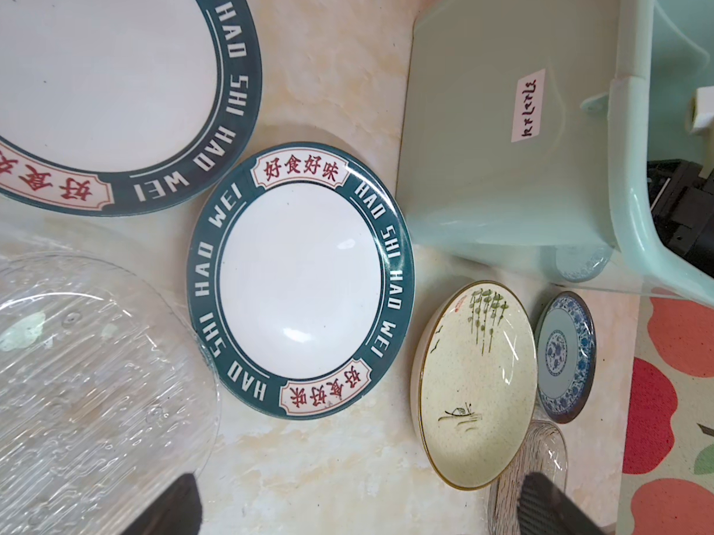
What do the fingertips have to move, sideways, up/down and forward/back, to reach the pale mint-green plastic bin at pixel (629,9)? 13.1 centimeters right, then 10.8 centimeters up, then 15.6 centimeters forward.
